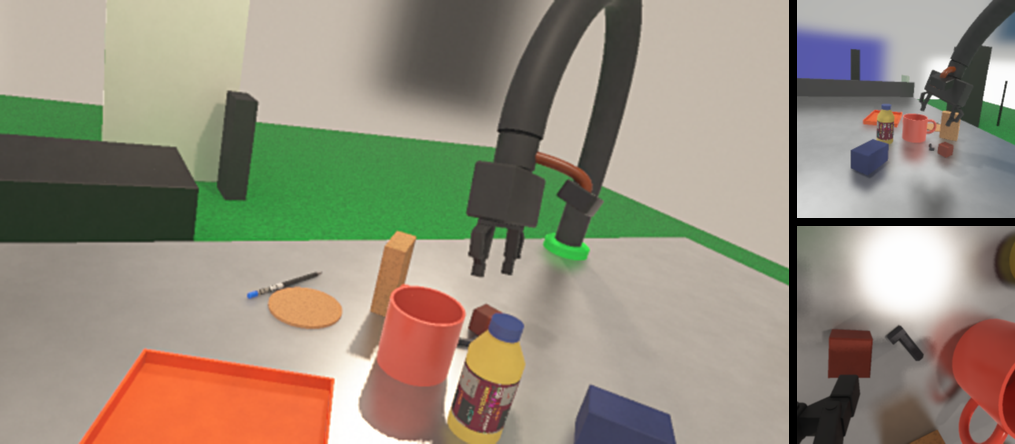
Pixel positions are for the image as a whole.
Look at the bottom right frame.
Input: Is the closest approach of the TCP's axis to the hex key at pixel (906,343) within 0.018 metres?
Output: no
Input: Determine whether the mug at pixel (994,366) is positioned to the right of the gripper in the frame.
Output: yes
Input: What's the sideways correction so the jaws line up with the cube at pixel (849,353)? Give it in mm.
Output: left by 61 millimetres
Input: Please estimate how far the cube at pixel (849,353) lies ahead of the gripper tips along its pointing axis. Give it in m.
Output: 0.054 metres
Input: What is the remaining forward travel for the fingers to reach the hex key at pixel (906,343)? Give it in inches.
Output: 3.4 inches
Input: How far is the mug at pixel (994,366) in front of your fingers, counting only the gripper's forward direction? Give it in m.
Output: 0.047 metres
